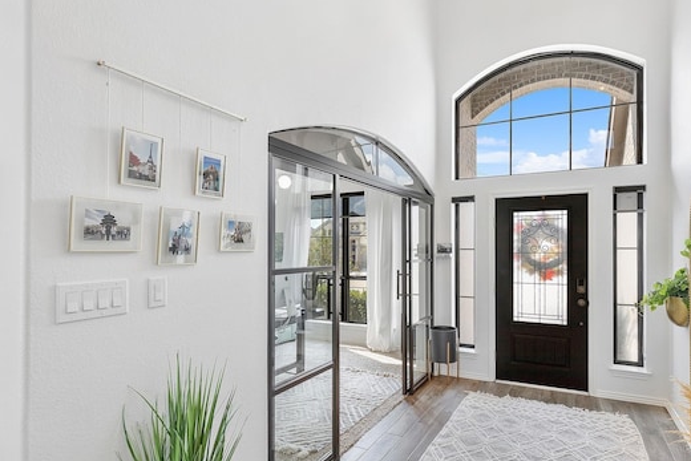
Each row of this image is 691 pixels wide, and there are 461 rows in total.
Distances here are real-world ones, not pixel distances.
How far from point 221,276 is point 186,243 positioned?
274mm

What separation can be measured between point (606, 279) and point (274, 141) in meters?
3.65

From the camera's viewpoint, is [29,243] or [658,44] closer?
[29,243]

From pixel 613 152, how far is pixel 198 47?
4.15 meters

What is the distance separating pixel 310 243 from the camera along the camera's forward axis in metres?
2.82

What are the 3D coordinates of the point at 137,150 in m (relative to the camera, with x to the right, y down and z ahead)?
(-0.79, -0.30, 1.66)

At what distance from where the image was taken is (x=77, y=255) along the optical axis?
149cm

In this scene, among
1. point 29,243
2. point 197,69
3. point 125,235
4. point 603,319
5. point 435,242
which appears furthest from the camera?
point 435,242

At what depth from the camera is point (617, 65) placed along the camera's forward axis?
171 inches

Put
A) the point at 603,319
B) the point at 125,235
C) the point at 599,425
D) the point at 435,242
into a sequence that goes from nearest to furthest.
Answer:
the point at 125,235, the point at 599,425, the point at 603,319, the point at 435,242

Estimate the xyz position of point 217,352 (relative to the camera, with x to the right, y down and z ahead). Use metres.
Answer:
(-0.61, 0.58, 2.04)

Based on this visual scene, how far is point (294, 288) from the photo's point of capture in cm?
267

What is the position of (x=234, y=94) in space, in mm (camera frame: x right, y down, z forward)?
(-550, -677, 2148)

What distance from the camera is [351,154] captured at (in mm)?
3282

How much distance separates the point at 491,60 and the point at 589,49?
1.01 m

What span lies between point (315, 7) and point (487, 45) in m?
2.79

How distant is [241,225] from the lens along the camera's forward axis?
85.4 inches

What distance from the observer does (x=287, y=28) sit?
8.27 feet

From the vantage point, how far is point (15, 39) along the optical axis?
1383 millimetres

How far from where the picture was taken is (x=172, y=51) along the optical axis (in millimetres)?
1828

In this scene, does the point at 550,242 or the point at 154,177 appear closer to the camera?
the point at 154,177

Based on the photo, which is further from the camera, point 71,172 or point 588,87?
point 588,87

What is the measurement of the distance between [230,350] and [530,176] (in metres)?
3.74
